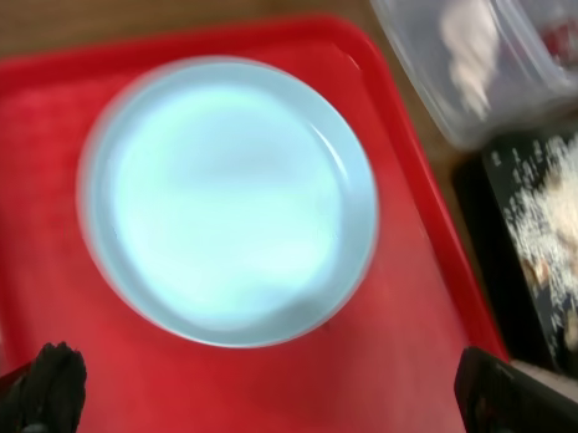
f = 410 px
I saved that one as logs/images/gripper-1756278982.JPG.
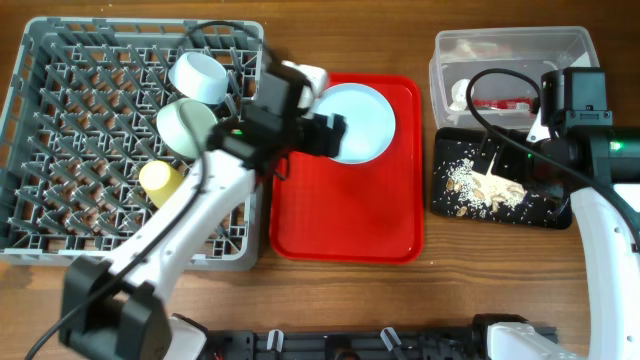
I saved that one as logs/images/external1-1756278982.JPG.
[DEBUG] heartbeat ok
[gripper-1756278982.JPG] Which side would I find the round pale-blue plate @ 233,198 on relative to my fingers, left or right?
The round pale-blue plate @ 233,198? left.
